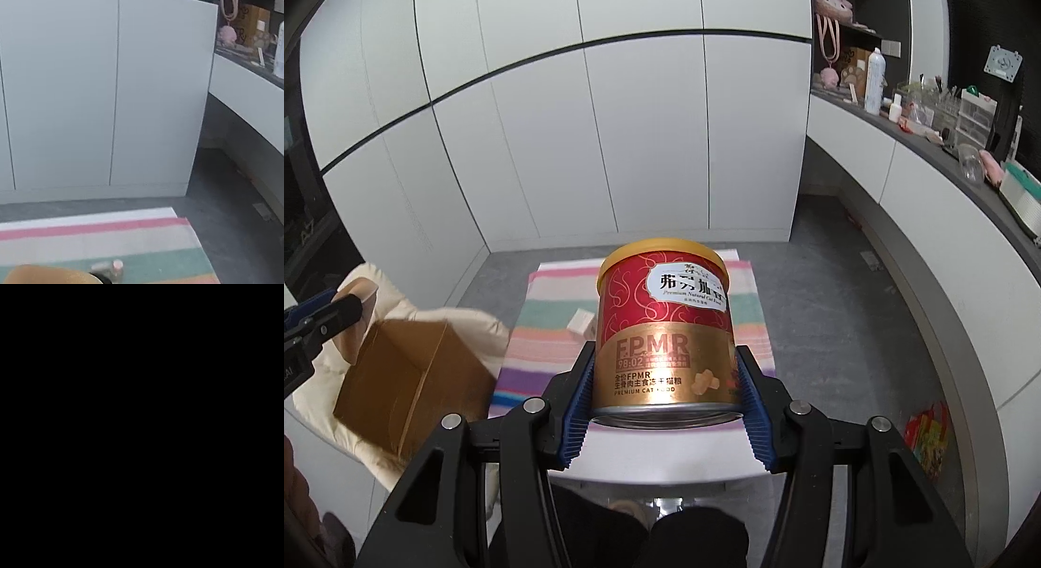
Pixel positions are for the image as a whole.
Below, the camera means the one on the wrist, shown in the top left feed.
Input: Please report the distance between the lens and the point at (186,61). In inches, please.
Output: The depth of the point at (186,61) is 52.9 in.
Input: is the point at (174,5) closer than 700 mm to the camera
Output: No
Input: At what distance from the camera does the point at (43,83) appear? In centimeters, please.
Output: From the lens, the point at (43,83) is about 120.9 cm away.
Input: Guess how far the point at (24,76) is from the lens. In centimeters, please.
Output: From the viewpoint of this photo, the point at (24,76) is 117.2 cm away.
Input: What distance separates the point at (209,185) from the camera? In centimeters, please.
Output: The point at (209,185) appears at a camera distance of 185.2 cm.
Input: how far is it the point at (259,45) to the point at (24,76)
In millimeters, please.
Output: From the point at (259,45) to the point at (24,76) it is 935 mm.
